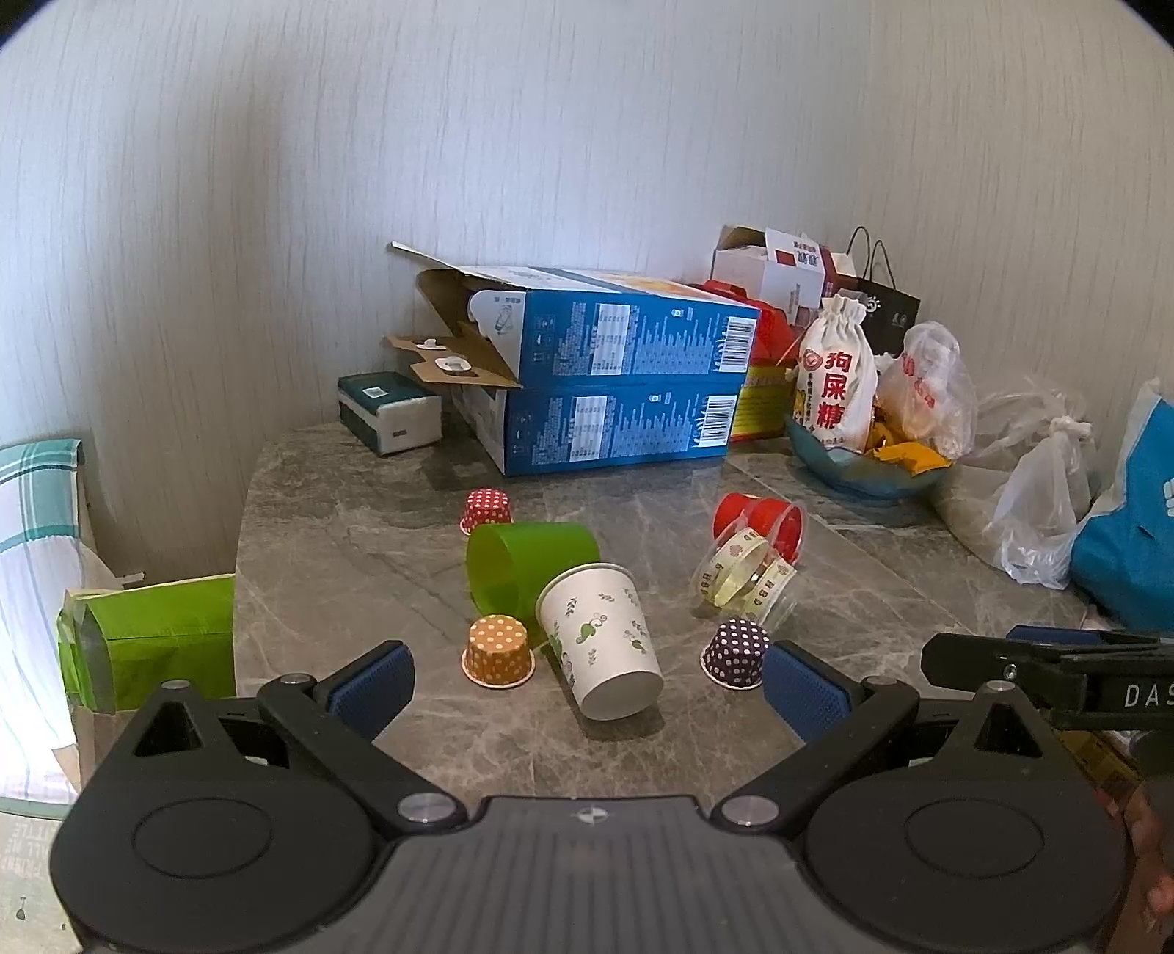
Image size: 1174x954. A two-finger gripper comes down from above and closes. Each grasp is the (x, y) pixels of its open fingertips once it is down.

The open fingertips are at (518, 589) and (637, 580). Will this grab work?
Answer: No

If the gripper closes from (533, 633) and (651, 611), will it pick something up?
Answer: Yes

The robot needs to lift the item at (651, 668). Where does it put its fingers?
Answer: [[542, 650], [656, 637]]

